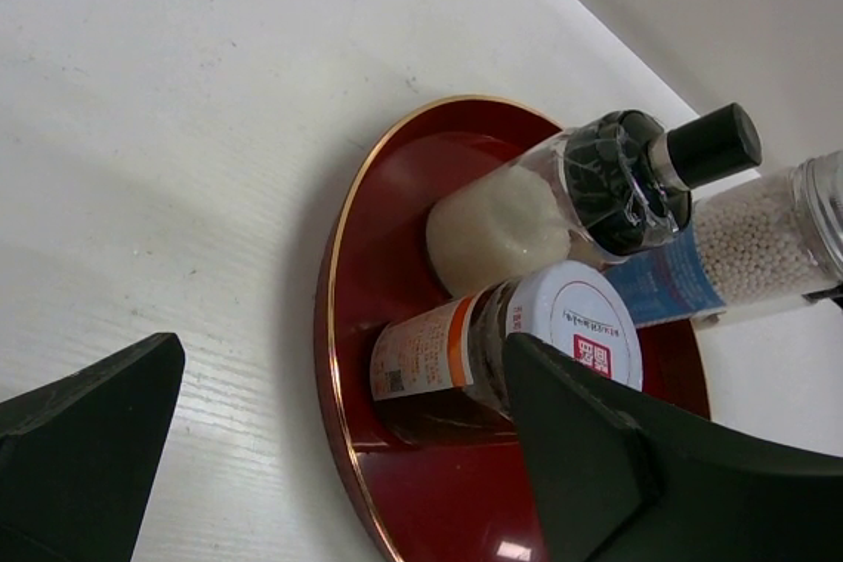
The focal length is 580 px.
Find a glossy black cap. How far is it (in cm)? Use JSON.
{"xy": [716, 147], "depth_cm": 20.4}
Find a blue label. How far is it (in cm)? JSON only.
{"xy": [663, 284], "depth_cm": 29.5}
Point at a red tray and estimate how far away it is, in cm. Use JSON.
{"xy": [447, 510], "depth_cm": 26.2}
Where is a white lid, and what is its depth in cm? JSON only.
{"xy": [568, 306], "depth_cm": 19.5}
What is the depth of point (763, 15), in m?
0.509
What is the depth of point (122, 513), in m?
0.115
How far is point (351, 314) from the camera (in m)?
0.262
